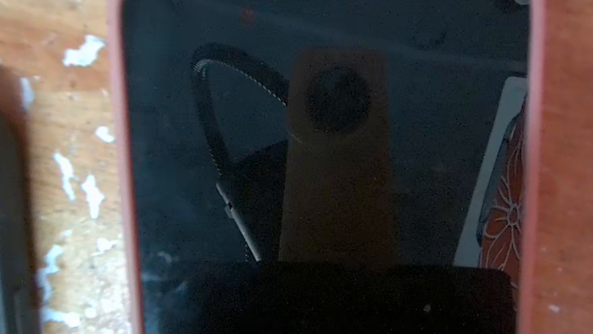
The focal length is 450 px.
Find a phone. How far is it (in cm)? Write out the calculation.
Position in the image: (254, 231)
Opposite edges: (128, 253), (532, 253)
Apparent size = 532 - 128 = 404 px
Real size ≈ 7.2 cm
Distance = focal length × real size / apparent size = 450 × 7.2 / 404 = 8.0 cm
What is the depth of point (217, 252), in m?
0.082
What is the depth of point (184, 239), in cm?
8.1
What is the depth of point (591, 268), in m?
0.106
